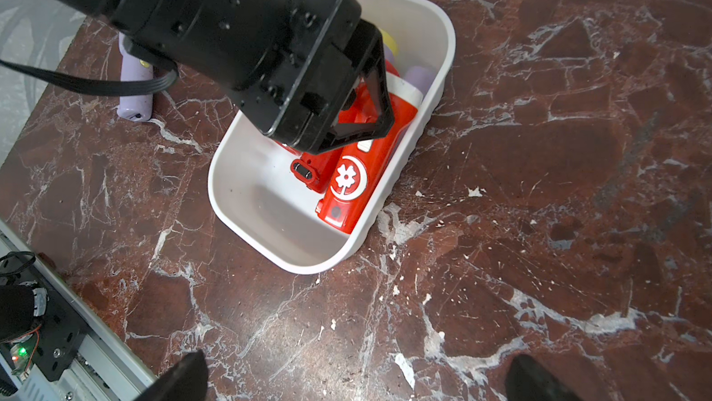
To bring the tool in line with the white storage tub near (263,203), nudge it left.
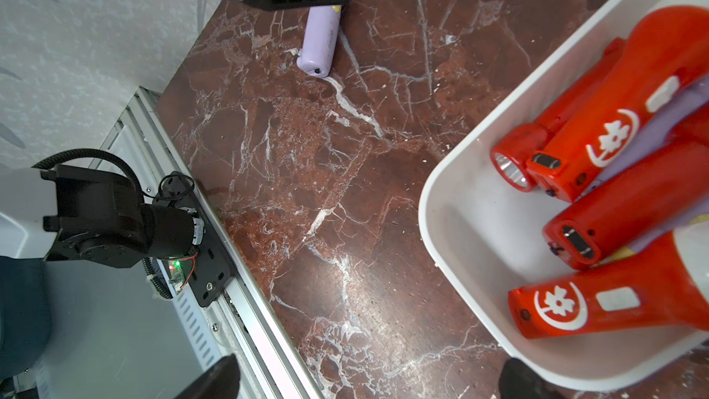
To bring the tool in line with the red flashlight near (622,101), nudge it right.
